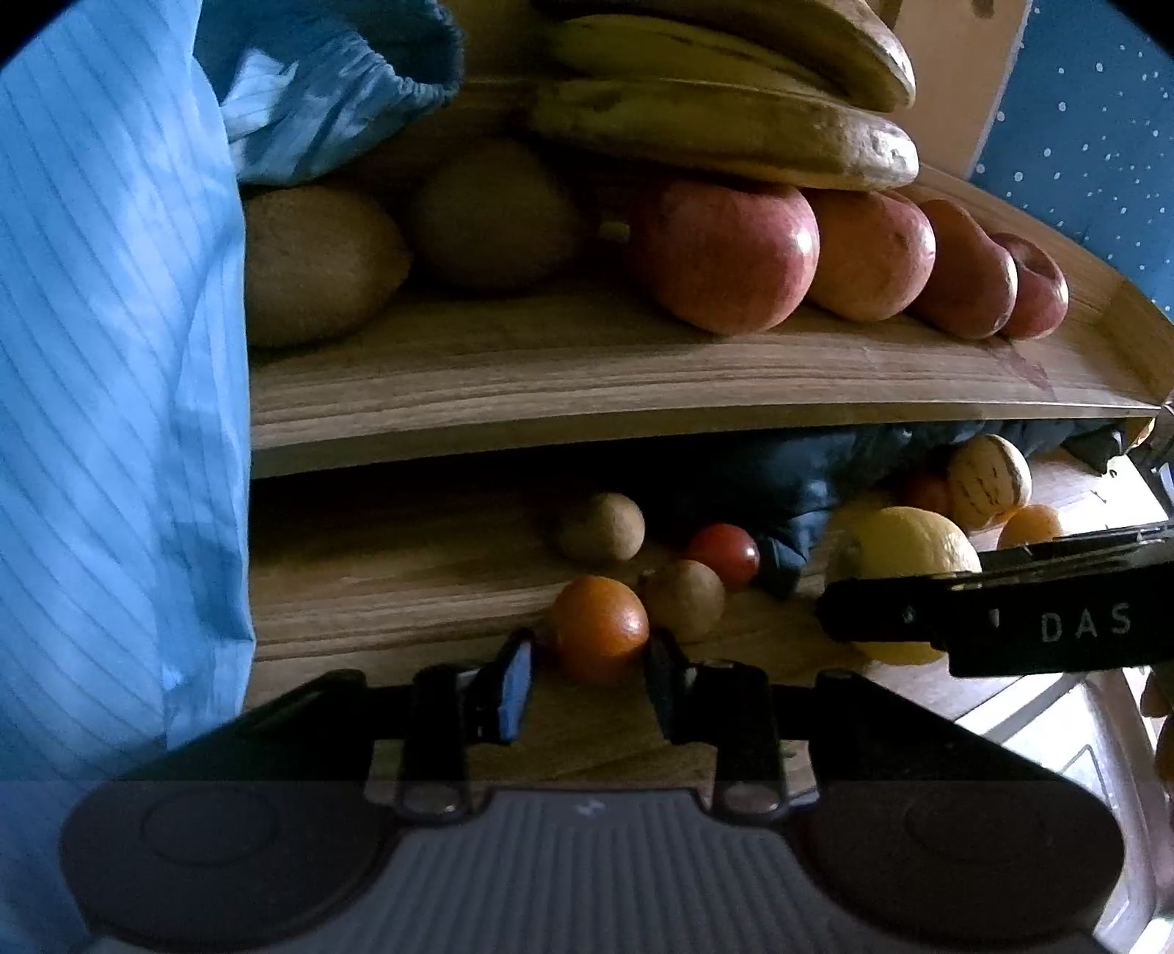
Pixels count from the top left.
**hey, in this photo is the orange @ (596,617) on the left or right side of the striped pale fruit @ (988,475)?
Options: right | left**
left

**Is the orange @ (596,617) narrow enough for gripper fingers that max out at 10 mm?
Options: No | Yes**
No

